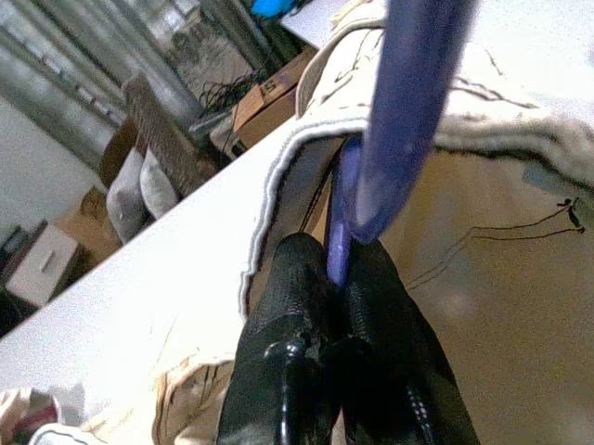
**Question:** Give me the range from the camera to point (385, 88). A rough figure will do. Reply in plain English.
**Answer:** Around 6 centimeters.

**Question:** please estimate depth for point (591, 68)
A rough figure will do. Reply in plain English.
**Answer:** Estimated at 28 centimeters.

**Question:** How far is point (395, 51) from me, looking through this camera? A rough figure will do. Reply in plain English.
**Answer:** Looks like 6 centimeters.

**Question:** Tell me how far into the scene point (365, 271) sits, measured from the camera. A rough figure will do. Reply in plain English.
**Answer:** 7 centimeters.

